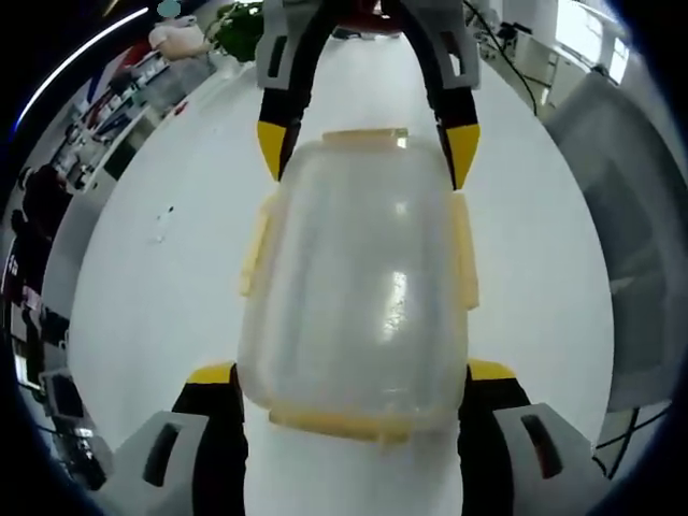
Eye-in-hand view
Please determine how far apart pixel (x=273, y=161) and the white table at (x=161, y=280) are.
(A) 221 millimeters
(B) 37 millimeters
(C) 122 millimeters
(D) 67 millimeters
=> (A)
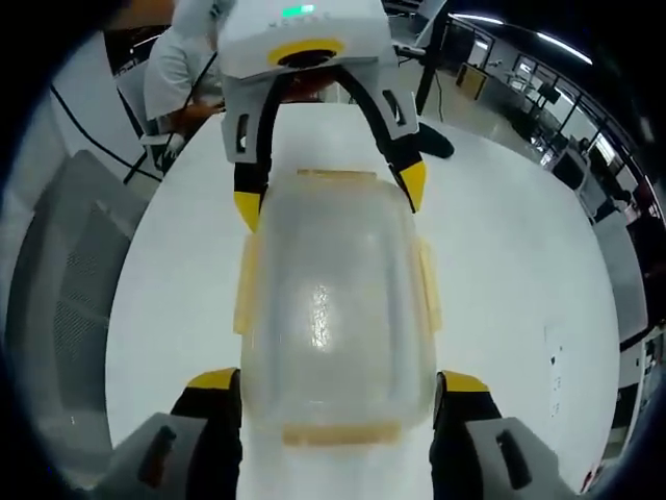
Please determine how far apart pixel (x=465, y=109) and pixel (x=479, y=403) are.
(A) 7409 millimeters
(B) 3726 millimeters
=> (B)
